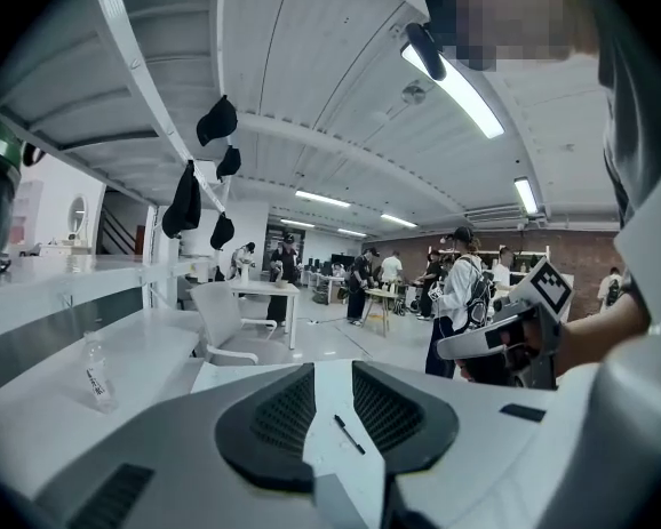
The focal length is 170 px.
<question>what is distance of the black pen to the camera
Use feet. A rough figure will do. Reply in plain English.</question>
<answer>The black pen is at a depth of 1 ft.</answer>
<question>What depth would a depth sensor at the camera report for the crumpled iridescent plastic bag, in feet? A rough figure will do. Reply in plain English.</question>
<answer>I can't tell, because I don't see any crumpled iridescent plastic bag.</answer>
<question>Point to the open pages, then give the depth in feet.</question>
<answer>I don't see any open pages in this image.</answer>
